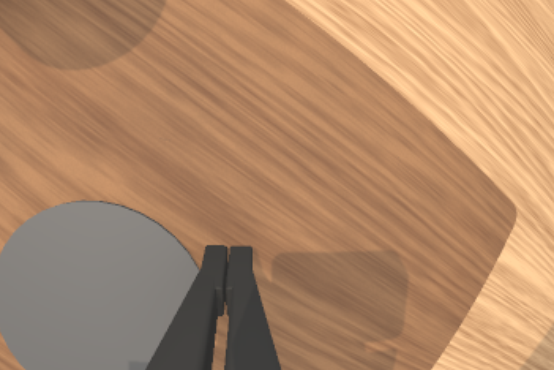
1. Please estimate the fingertips' distance from the coaster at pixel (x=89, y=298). A rough figure will do.
roughly 2 inches
2. Measure the sideways offset of the spot at pixel (x=423, y=236) from the jaws. A rough figure will do.
right 3 inches
3. The gripper must shift which way to line up with the spot at pixel (x=460, y=242), left or right?
right
4. Depth of the spot at pixel (x=460, y=242) from the viewer? A rough figure will do.
roughly 7 inches
